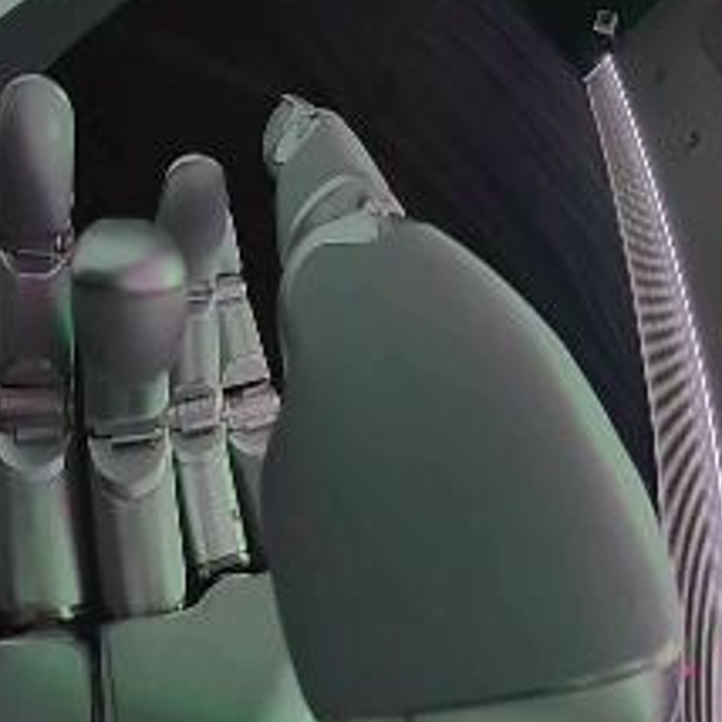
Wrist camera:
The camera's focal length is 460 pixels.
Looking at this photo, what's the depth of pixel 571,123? About 208.1 cm
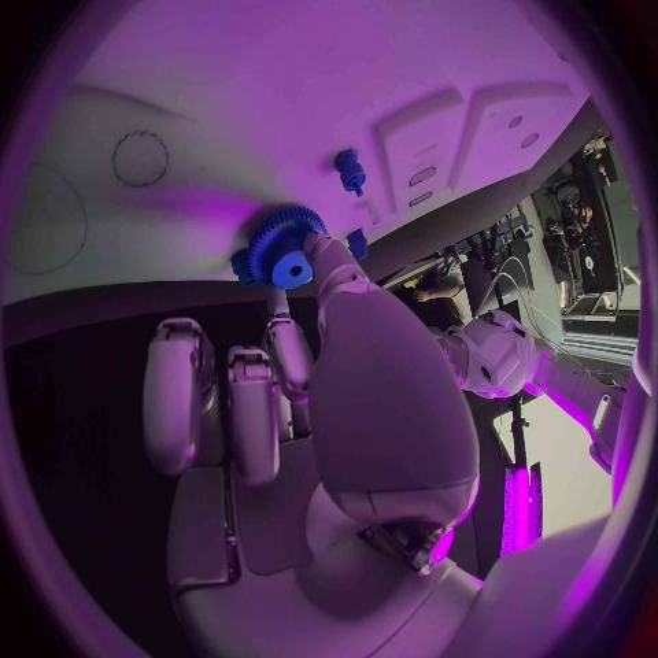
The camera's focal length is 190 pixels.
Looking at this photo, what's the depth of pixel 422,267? About 140.2 cm
